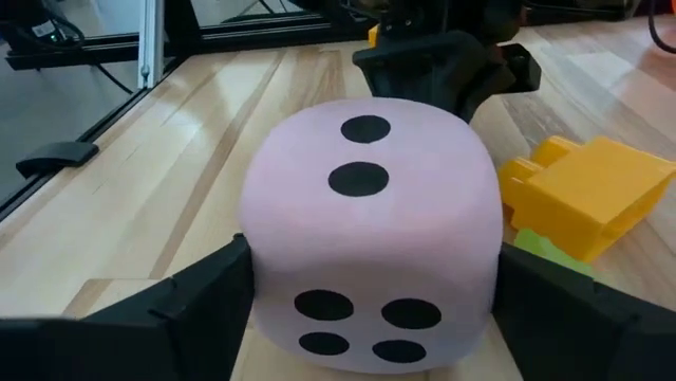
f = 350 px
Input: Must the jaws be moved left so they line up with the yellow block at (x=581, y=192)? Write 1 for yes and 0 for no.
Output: 0
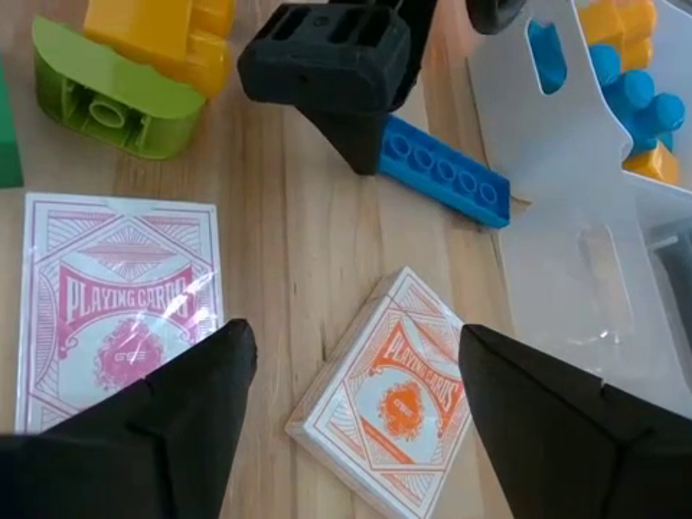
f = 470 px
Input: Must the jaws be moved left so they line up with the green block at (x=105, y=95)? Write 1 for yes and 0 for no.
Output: 1
